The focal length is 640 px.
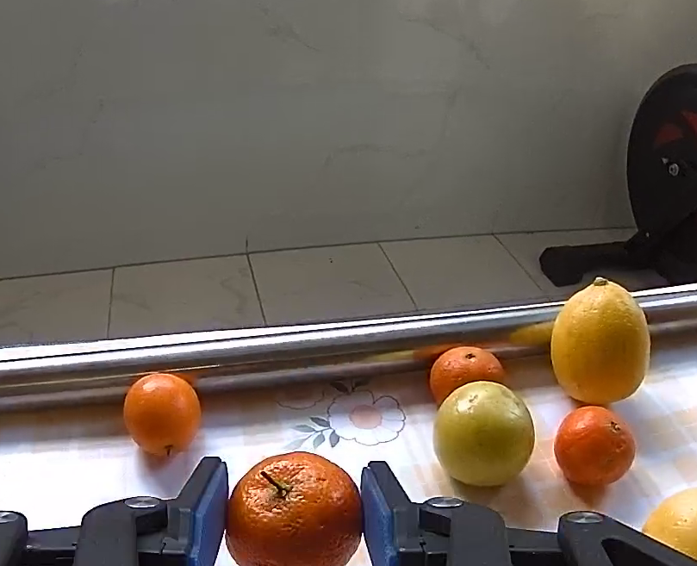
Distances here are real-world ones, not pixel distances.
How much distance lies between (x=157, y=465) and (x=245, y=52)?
106.1 cm

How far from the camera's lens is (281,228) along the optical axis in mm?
1416

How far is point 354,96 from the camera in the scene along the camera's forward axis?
129.6 cm

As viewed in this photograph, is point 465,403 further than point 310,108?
No

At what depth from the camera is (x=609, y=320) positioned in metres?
0.31

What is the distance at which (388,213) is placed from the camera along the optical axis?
1464 millimetres

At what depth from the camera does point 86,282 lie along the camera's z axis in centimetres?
130.1

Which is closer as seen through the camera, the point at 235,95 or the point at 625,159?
the point at 235,95

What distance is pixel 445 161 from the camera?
1.43 metres

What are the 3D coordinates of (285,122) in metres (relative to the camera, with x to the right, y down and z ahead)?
(-0.125, -0.328, 1.290)

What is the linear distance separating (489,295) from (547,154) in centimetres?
40.2

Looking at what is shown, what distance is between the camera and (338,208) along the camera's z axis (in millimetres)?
1424

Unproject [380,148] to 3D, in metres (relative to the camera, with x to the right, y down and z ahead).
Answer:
(0.071, -0.290, 1.373)

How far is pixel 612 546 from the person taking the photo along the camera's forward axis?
8.8cm

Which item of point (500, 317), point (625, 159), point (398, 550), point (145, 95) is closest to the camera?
point (398, 550)

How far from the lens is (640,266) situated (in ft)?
4.65

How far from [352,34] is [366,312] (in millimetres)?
557

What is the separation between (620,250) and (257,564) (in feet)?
4.82

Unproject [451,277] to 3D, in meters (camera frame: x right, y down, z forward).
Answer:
(0.224, -0.012, 1.389)

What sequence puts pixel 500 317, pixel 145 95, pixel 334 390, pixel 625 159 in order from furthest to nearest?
pixel 625 159 → pixel 145 95 → pixel 500 317 → pixel 334 390

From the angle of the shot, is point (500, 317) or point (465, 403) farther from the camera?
point (500, 317)

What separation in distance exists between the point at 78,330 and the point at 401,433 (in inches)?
39.99

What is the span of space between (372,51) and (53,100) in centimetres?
64.2
